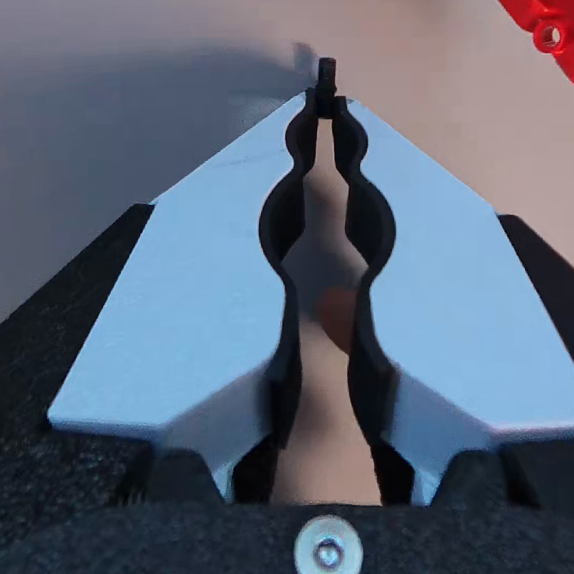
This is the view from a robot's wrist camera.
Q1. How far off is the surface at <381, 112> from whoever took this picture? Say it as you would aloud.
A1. One hundred fifty-one millimetres.

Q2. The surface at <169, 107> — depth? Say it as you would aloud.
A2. One hundred fifty millimetres.

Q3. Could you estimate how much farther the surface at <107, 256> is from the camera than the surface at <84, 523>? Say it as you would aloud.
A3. Thirty millimetres.

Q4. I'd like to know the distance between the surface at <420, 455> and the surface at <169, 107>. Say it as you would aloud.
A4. One hundred ten millimetres.

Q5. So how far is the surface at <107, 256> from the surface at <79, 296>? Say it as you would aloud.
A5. Eight millimetres.

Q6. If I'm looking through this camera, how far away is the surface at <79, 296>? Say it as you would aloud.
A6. Eighty-four millimetres.

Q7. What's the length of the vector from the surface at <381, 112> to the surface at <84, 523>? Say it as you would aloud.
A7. One hundred twenty-three millimetres.

